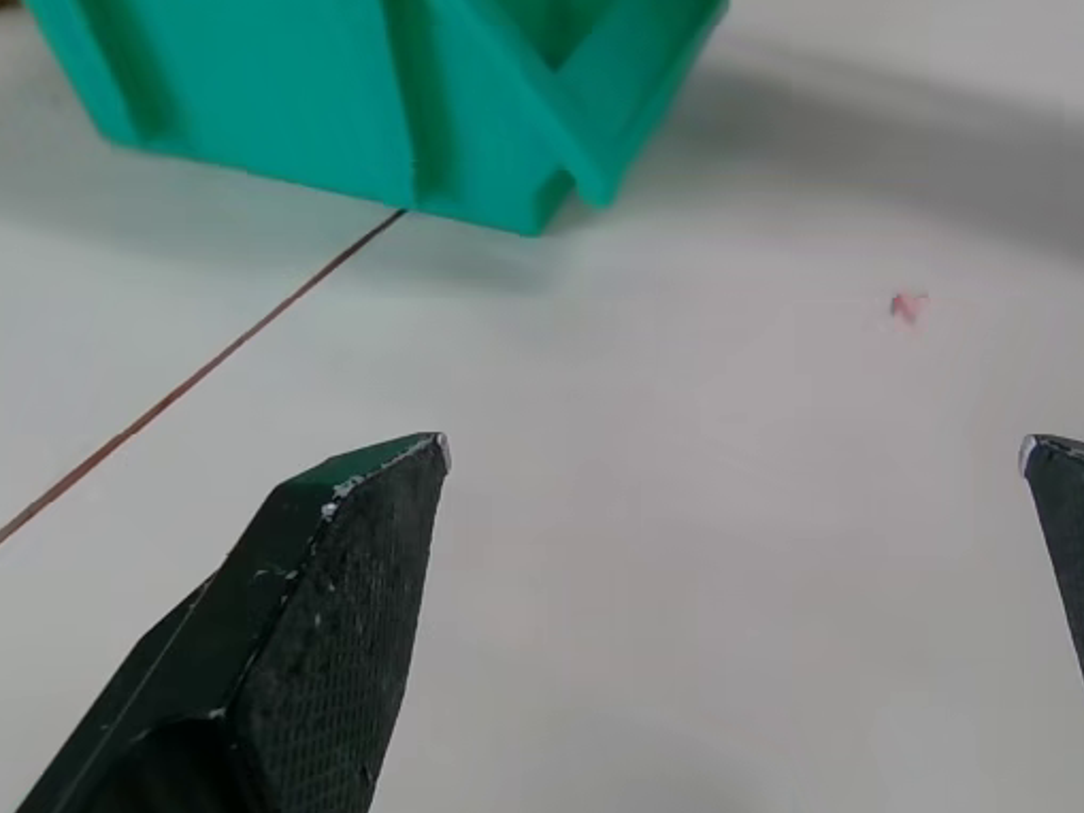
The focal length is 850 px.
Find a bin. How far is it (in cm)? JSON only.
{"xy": [465, 54], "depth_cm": 18.8}
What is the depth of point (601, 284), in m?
0.225
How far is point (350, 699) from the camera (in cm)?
7.2
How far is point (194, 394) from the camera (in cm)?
19.7
